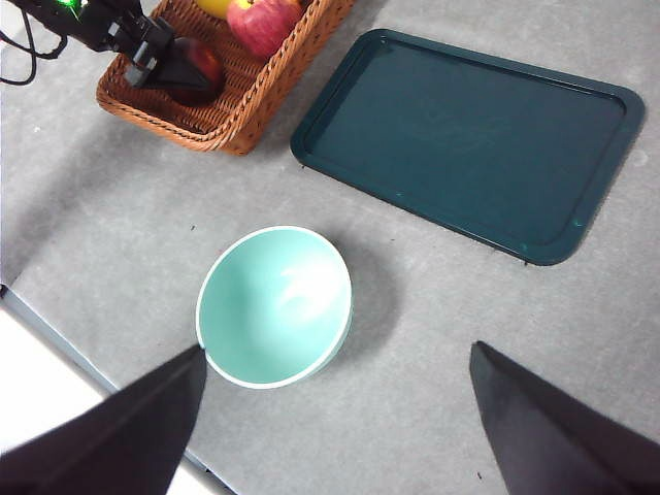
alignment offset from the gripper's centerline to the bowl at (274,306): left by 5cm / down by 12cm
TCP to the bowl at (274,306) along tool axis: 24cm
